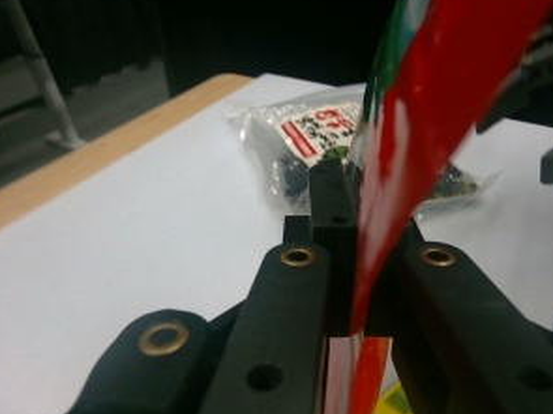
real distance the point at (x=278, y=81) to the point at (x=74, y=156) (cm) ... 28
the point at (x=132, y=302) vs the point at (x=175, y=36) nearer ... point at (x=132, y=302)
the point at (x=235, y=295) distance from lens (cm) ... 28
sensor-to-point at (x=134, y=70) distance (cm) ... 253
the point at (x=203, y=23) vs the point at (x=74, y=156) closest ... point at (x=74, y=156)
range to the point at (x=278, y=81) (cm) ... 59
